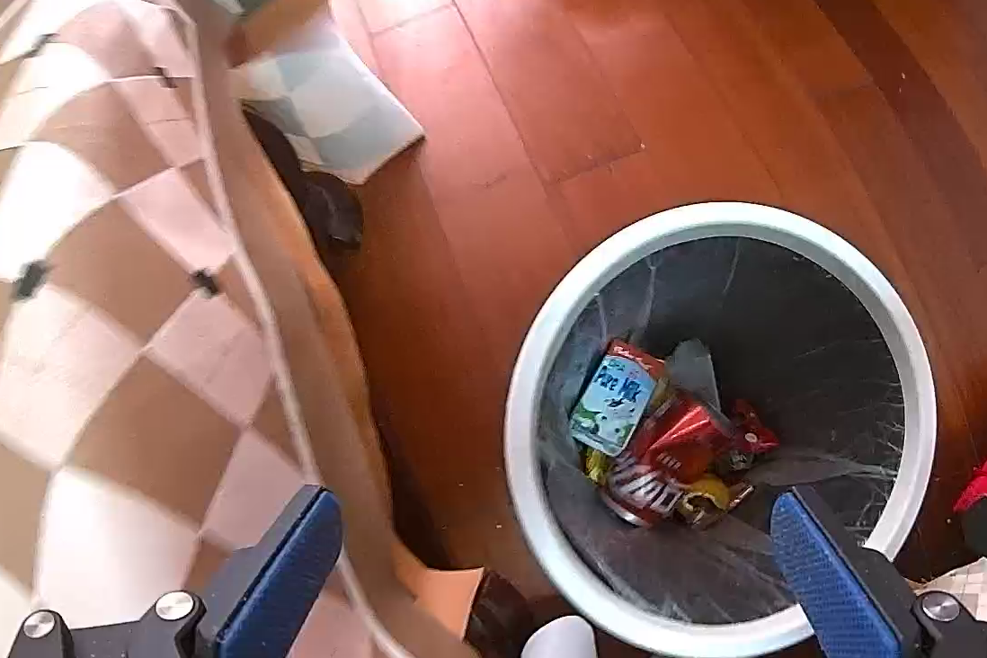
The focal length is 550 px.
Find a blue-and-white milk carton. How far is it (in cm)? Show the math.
Location: (611, 402)
Edges: (585, 445), (646, 355)
Span in pixels = sqrt((646 - 585)^2 + (445 - 355)^2) = 109 px
Physical span ≈ 9.1 cm
Distance from the camera = focal length * physical span / span in pixels = 550 * 9.1 / 109 = 45.9 cm
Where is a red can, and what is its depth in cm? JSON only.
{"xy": [651, 493], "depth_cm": 41.2}
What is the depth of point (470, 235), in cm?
57.9
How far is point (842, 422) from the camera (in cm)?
35.0
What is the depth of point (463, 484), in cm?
53.4
